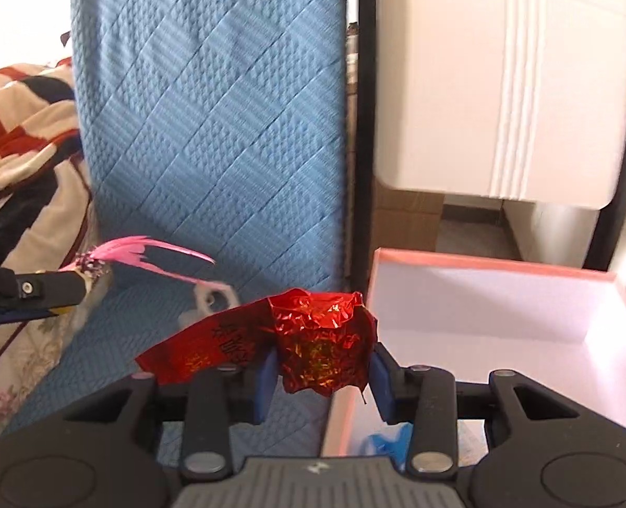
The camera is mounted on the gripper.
Can you measure the point at (211, 436) to the point at (171, 95) (m)? Digits only. 0.42
Find the depth of the pink-rimmed box at (601, 301). Use m. Digits only. If it isn't there, say 'not visible'. 0.38
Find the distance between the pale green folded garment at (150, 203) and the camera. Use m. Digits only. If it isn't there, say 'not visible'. not visible
How far off is the point at (288, 451) from whoever took this picture (m)? Digits only. 0.34
